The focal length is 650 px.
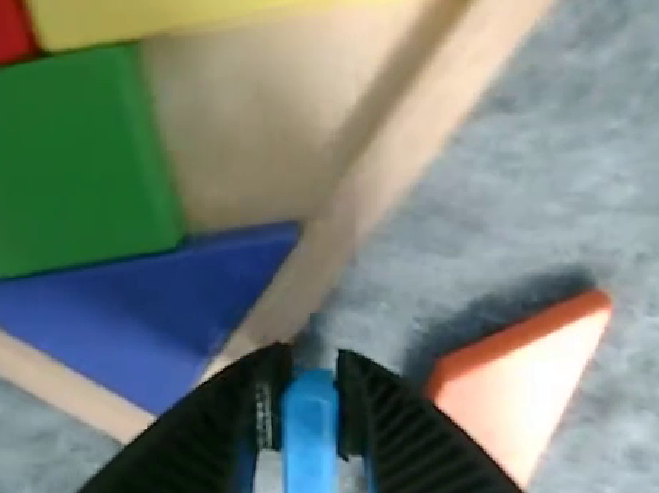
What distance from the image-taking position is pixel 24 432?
0.14m

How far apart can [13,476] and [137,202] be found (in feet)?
0.25

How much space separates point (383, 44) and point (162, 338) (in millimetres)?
67

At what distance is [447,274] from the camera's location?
12.6 cm

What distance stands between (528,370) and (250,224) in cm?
5.9

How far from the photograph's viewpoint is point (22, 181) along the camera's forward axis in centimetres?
11.3

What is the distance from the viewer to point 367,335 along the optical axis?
131mm

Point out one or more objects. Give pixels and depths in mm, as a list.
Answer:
- square wooden tray [442,98]: 107 mm
- smooth orange triangle [515,381]: 124 mm

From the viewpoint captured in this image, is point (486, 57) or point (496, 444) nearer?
point (486, 57)

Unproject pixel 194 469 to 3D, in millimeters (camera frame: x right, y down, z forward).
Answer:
(-19, 31, 91)

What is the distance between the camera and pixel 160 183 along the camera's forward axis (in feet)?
0.37

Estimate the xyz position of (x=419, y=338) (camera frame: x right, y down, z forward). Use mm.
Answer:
(18, 18, 131)

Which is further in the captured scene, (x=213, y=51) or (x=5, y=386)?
(x=5, y=386)

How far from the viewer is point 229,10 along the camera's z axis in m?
0.10

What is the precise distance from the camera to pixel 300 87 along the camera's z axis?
0.11 meters

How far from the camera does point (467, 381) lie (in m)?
0.12

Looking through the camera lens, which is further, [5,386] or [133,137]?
[5,386]

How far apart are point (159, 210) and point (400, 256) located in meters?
0.04
